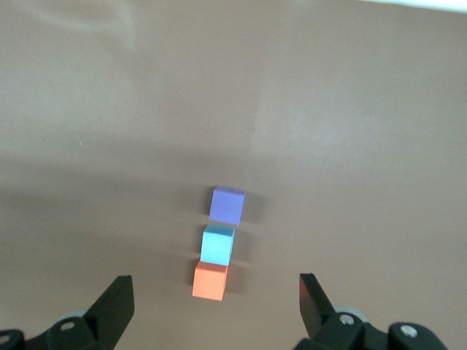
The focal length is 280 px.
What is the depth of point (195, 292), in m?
0.581
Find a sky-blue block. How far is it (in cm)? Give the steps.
Pixel: (217, 237)
Edges: (214, 263), (220, 225)
Size in the image = √((220 − 214)² + (263 − 225)²) = 38 px
Actual size ≈ 8.0 cm
Distance = focal length × actual size / size in the image = 280 × 8.0 / 38 = 58.9 cm
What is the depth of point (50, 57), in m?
0.604
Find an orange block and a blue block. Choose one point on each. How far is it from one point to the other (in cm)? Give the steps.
Orange block: at (209, 275), depth ≈ 57.4 cm
Blue block: at (228, 200), depth ≈ 54.8 cm
Offset across the image ≈ 16.0 cm
Depth offset = 57.4 − 54.8 = 2.6 cm
Straight-line distance = √(offset across the image² + depth offset²) = √(16.0² + 2.6²) = 16.2 cm
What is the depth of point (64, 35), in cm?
59.6
